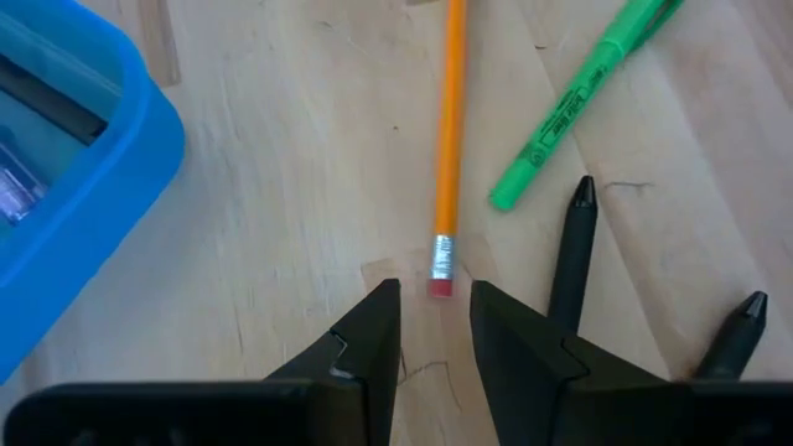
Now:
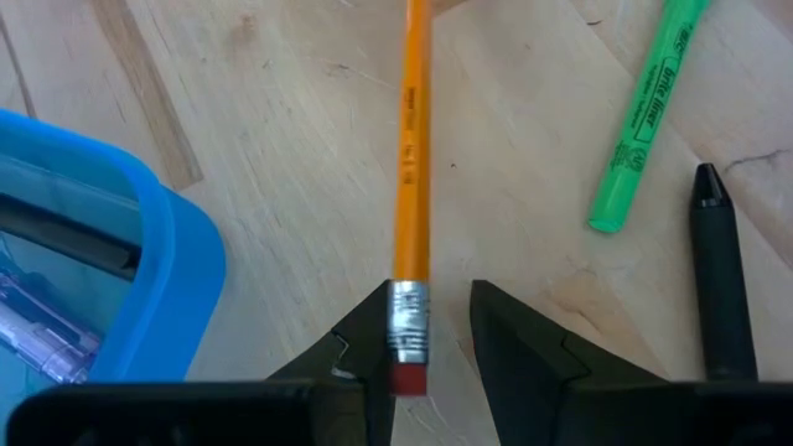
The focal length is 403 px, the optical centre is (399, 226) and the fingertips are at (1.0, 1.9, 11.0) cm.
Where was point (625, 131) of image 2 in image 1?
[535, 134]
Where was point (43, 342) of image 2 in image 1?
[2, 181]
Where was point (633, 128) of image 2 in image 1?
[541, 132]
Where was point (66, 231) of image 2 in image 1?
[44, 91]
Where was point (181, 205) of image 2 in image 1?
[159, 98]
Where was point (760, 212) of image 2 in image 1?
[620, 224]
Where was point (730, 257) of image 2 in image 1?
[584, 247]
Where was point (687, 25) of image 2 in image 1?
[602, 67]
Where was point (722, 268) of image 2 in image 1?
[576, 254]
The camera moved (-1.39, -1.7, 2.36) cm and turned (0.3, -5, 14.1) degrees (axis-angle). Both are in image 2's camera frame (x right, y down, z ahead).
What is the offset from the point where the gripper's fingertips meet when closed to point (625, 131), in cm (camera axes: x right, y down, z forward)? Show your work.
Same point in image 1: (535, 134)
Lens distortion: small
Corrected for the turn = (535, 134) rotated by (-0.3, 5, -14.1) degrees = (547, 98)
Disparity in x = 547 − 625 = -78 px
Pixels from centre = 547 − 399 = 148 px
Depth = (focal length × move right − pixels from centre × move ahead) / disparity = (403 × (-1.39) − 148 × 2.36) / (-78) = (-560.17 − 349.28) / (-78) = -909.45 / (-78) = 11.7 cm
Right of the camera = (x − centre x) × depth / focal length = (625 − 399) × 11.7 / 403 = 6.6 cm
Down from the camera = (y − centre y) × depth / focal length = (131 − 226) × 11.7 / 403 = -2.8 cm
Offset = (right, down, depth) − fingertips = (6.6, -2.8, 11.7) − (1.0, 1.9, 11.0) = (5.6, -4.7, 0.7) cm
Between the fingers? no
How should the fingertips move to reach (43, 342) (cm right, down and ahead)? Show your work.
Same point in image 1: (2, 181)
Lens distortion: small
Corrected for the turn = (2, 181) rotated by (-0.3, 5, -14.1) degrees = (67, 273)
Disparity in y = 273 − 342 = -69 px
Pixels from centre = 273 − 226 = 47 px
Depth = (focal length × move down − pixels from centre × move ahead) / disparity = (403 × (-1.7) − 47 × 2.36) / (-69) = (-685.1 − 110.92) / (-69) = -796.02 / (-69) = 11.5 cm
Right of the camera ≈ -10.3 cm
Down from the camera ≈ 3.4 cm
Offset = (right, down, depth) − fingertips = (-10.3, 3.4, 11.5) − (1.0, 1.9, 11.0) = (-11.3, 1.5, 0.5) cm
Between the fingers? no
